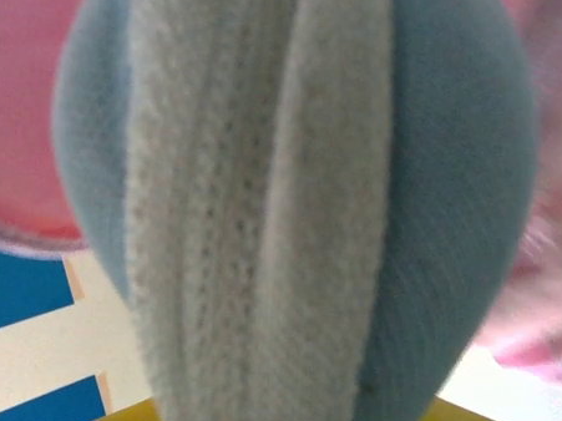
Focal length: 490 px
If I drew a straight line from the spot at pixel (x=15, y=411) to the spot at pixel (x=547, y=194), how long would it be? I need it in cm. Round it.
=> Approximately 80 centimeters
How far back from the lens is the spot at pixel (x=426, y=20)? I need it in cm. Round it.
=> Approximately 6 centimeters
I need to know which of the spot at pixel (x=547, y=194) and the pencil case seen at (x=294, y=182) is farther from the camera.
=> The spot at pixel (x=547, y=194)
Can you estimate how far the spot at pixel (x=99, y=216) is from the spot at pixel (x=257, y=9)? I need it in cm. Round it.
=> Approximately 3 centimeters
